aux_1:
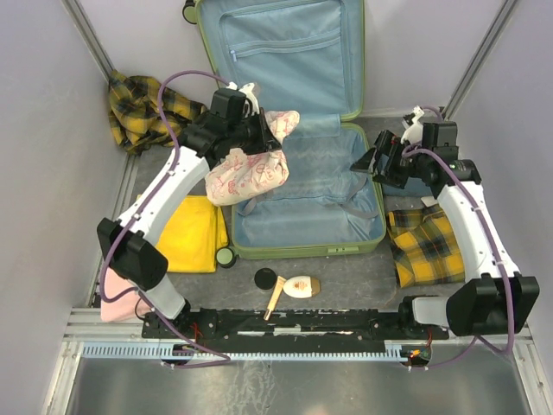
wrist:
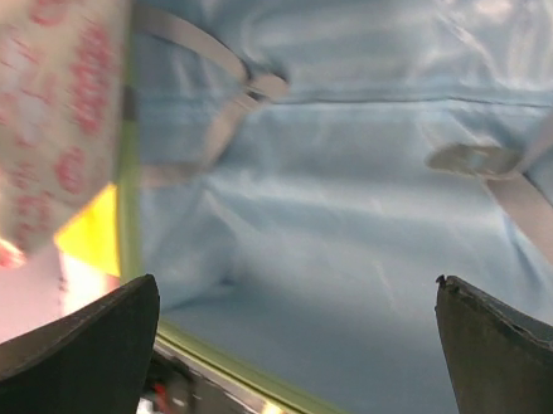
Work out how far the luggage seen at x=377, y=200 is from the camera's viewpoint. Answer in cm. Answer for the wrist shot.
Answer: 37.7 cm
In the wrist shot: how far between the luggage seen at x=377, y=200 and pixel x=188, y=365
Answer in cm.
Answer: 39.1 cm
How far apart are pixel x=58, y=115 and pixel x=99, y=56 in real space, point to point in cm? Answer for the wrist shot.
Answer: 5.1 cm
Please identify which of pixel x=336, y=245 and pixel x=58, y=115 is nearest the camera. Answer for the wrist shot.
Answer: pixel x=58, y=115
